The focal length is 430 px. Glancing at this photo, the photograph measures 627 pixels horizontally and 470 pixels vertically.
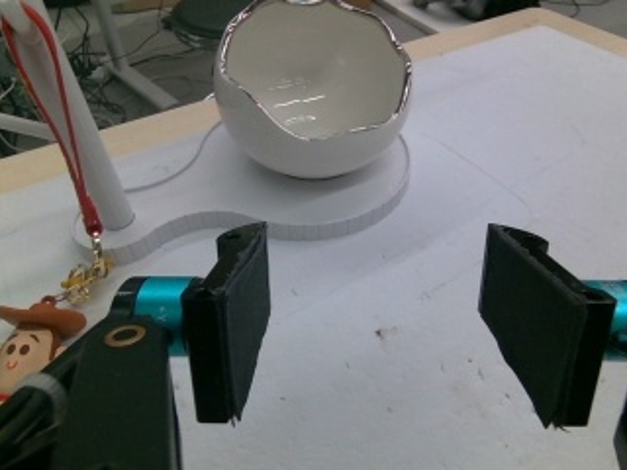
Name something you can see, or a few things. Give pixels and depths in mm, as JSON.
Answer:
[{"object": "red lanyard", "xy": [67, 118], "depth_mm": 216}, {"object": "cowboy-figure keychain", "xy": [26, 345], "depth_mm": 216}]

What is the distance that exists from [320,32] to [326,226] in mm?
150

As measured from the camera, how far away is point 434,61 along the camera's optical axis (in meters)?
0.475

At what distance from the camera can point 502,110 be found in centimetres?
40.7

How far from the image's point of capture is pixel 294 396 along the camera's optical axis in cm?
21.9

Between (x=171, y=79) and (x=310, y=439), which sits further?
(x=171, y=79)

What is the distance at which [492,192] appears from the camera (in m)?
0.326

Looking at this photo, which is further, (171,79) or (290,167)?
(171,79)

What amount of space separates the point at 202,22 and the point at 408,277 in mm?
971

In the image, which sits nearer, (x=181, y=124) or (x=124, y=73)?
(x=181, y=124)

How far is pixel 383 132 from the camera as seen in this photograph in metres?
0.269

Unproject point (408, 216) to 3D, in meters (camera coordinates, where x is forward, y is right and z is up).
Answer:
(0.308, 0.070, 0.014)

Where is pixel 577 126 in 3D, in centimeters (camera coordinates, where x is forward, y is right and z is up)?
(39.1, 25.2, 10.4)

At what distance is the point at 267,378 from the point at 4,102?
4.962 ft

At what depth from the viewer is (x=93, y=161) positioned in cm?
24.6

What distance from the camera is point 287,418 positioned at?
0.212m

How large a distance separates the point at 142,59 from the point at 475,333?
1965 mm

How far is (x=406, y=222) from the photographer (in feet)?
0.997
